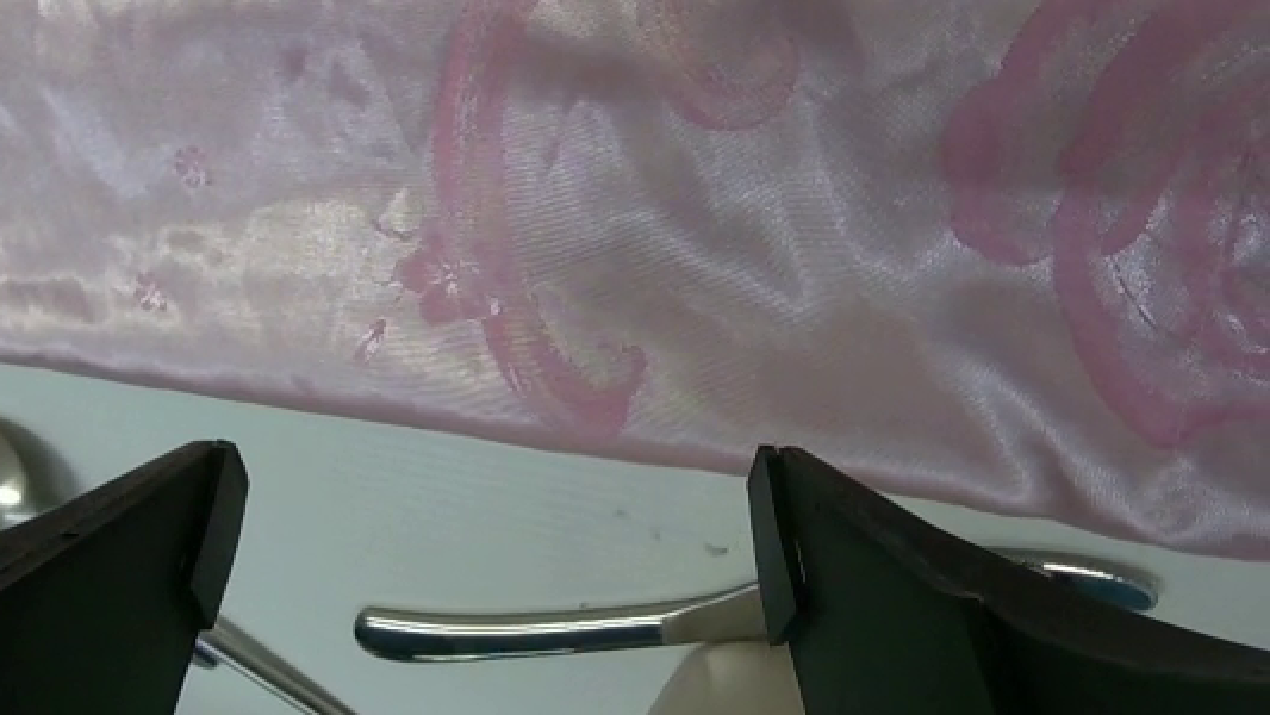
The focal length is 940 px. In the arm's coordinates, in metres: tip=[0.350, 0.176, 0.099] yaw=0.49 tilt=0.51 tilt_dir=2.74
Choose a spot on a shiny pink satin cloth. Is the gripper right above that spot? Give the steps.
Shiny pink satin cloth: pixel (654, 120)
Spot straight below the gripper: (615, 286)
Offset right in the image ≈ 0.007 m
Offset up in the image ≈ 0.038 m
Image right, in the arm's axes = (cos(yaw), sin(yaw)) = (cos(0.49), sin(0.49)) = (0.882, 0.471)
Image up, in the arm's axes = (-sin(yaw), cos(yaw)) = (-0.471, 0.882)
Move = offset right × image right + offset up × image up = 0.007 × (0.882, 0.471) + 0.038 × (-0.471, 0.882) = (-0.012, 0.037) m
Target = tip + move = (0.350, 0.176) + (-0.012, 0.037) = (0.338, 0.213) m
Length of the move = √((-0.012)² + 0.037²) = 0.039 m
Lined up (within 0.02 m)? 0.039 ≥ 0.02, so no
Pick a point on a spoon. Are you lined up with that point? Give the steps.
Spoon: pixel (13, 477)
Spot straight below the gripper: (615, 286)
Offset right in the image ≈ -0.208 m
Offset up in the image ≈ -0.102 m
Image right, in the arm's axes = (cos(yaw), sin(yaw)) = (cos(0.49), sin(0.49)) = (0.882, 0.471)
Image up, in the arm's axes = (-sin(yaw), cos(yaw)) = (-0.471, 0.882)
Move = offset right × image right + offset up × image up = -0.208 × (0.882, 0.471) + (-0.102) × (-0.471, 0.882) = (-0.135, -0.188) m
Target = tip + move = (0.350, 0.176) + (-0.135, -0.188) = (0.215, -0.012) m
Length of the move = √((-0.135)² + (-0.188)²) = 0.231 m
Lined up (within 0.02 m)? 0.231 ≥ 0.02, so no
